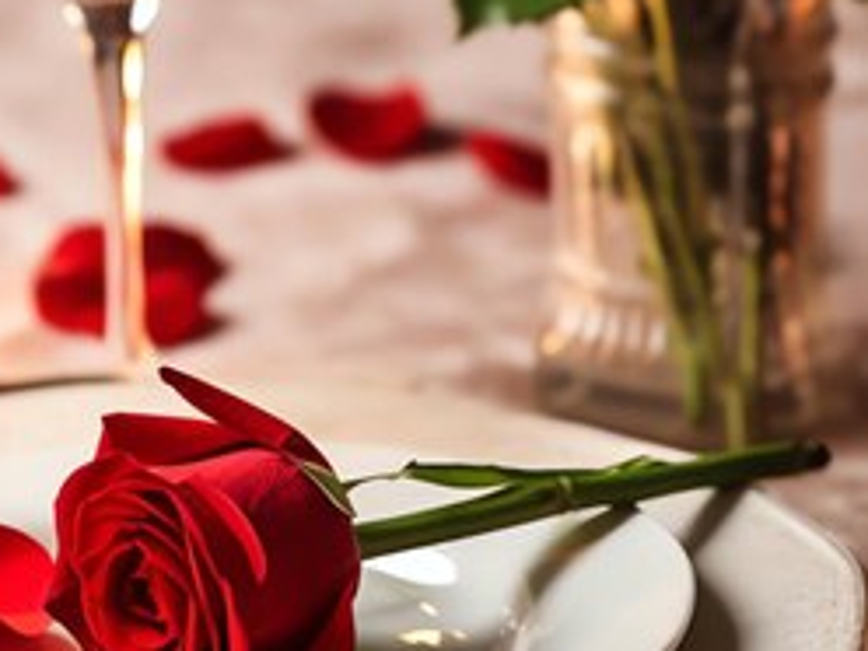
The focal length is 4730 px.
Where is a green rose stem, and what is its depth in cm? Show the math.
Location: (565, 491)
Edge pixels: (358, 523), (827, 453)
Apparent size = √((827 - 358)² + (523 - 453)²) = 474 px
Real size ≈ 9.3 cm
Depth = focal length × real size / apparent size = 4730 × 9.3 / 474 = 92.8 cm
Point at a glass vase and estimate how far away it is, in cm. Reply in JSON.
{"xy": [691, 208], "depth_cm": 108.0}
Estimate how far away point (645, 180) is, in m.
1.08
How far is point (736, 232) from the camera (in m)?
1.08
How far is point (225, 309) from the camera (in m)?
1.20
